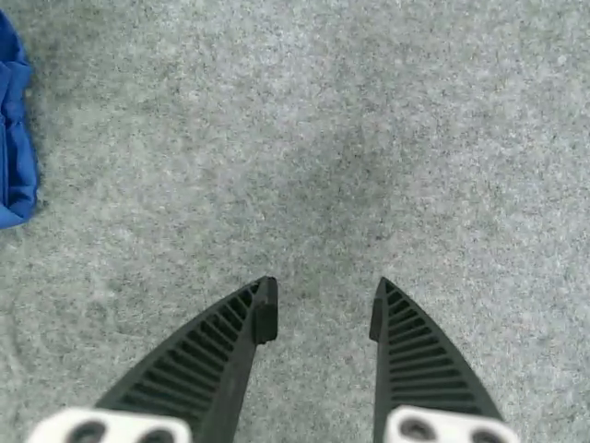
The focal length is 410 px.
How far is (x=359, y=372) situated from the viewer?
0.238m

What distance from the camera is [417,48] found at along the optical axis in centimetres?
26.5

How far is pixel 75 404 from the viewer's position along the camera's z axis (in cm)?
21.1

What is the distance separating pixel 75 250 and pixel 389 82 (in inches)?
8.05

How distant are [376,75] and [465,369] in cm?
20.8

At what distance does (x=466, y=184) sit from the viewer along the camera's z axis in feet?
0.858

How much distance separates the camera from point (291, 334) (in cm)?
23.3

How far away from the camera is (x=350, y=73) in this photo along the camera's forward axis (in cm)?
25.5

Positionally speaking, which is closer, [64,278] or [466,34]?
[64,278]

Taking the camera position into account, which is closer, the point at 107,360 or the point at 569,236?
the point at 107,360

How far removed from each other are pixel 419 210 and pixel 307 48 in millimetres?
120

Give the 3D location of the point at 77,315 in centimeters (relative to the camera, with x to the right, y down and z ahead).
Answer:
(-11.6, 4.8, 21.5)

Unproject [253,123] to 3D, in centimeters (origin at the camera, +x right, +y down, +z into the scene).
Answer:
(-3.0, -5.7, 24.1)

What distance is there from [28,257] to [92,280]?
0.111 feet

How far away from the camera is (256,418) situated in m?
0.225

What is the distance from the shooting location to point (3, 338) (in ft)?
0.682

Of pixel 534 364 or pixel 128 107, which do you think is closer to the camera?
pixel 128 107

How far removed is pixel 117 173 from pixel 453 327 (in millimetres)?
212

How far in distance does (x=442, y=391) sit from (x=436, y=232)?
0.590ft

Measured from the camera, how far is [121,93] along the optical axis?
230 mm

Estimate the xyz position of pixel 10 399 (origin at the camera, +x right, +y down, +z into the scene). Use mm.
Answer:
(-146, 88, 206)
